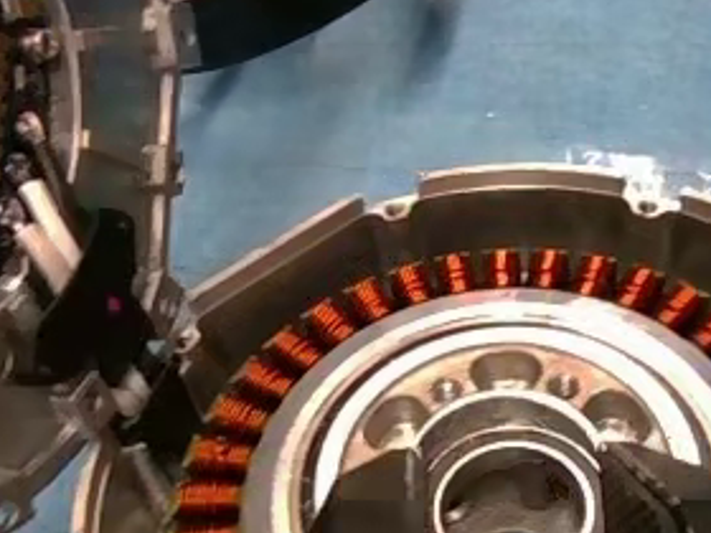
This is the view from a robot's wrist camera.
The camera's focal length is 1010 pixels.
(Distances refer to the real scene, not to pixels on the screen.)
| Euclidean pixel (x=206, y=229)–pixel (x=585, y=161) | 73 mm |
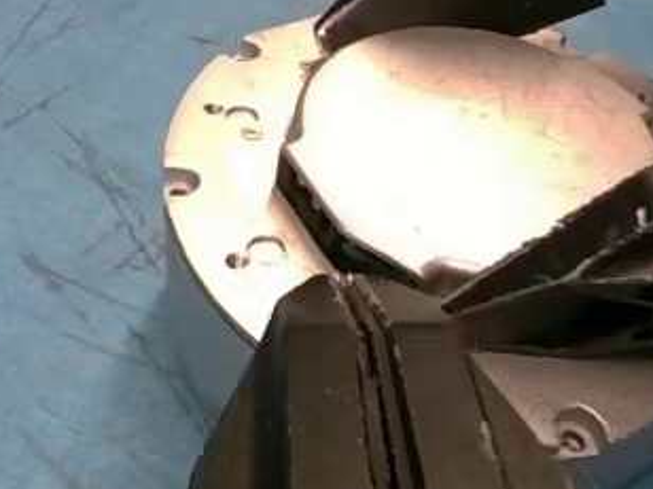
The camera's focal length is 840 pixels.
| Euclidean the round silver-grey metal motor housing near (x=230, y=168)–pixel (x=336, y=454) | 67 mm |
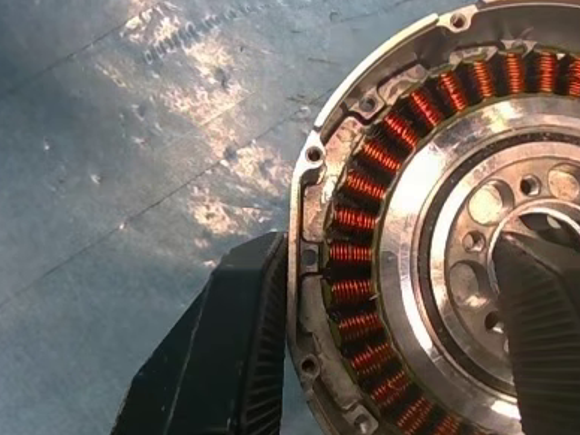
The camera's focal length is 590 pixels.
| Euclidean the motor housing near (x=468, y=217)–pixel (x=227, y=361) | 55 mm |
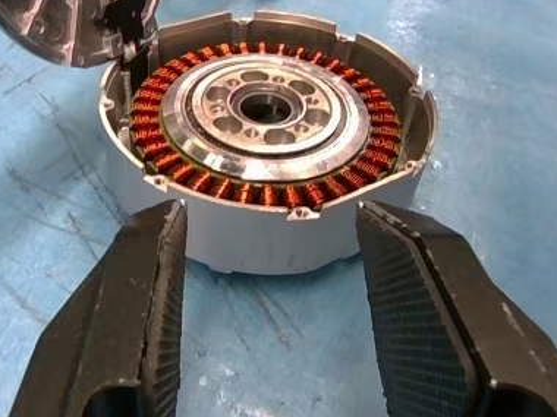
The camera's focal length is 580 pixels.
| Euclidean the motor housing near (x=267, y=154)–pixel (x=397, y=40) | 131 mm |
